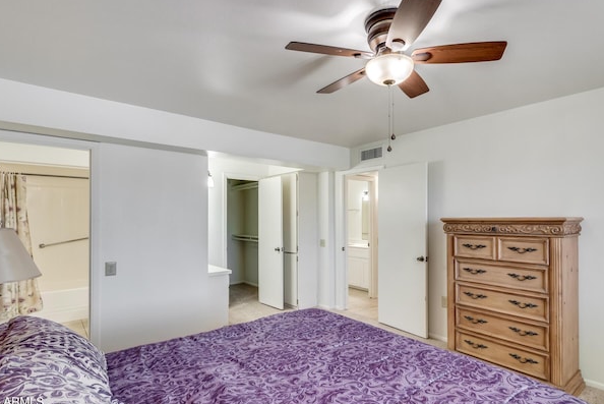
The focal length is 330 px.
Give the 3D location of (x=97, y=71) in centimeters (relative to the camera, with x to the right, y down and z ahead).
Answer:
(-139, -88, 225)

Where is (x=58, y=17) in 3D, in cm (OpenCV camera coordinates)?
(-122, -92, 166)

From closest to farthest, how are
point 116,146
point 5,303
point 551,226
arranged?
point 551,226, point 116,146, point 5,303

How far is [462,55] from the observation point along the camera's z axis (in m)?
1.68

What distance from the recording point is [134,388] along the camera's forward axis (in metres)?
1.37

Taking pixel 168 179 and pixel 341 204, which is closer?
pixel 168 179

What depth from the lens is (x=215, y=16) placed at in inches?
65.9

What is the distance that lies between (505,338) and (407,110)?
2.12m

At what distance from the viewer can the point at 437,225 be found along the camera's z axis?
3.67 metres

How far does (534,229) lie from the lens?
257 cm

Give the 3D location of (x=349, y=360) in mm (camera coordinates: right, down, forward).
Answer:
(235, 791, 1666)

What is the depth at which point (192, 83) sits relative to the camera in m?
2.48

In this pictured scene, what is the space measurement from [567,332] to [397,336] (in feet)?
5.01

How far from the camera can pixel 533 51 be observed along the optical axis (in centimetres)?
206

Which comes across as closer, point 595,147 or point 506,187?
point 595,147

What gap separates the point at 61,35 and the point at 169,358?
182cm

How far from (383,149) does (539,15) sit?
8.50 feet

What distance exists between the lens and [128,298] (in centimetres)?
309

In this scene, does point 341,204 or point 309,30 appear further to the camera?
point 341,204

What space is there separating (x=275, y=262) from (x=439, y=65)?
353 centimetres

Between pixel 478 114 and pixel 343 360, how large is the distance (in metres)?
2.73

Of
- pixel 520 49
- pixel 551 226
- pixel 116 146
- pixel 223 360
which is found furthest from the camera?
pixel 116 146

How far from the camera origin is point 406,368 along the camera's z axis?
1.58 m
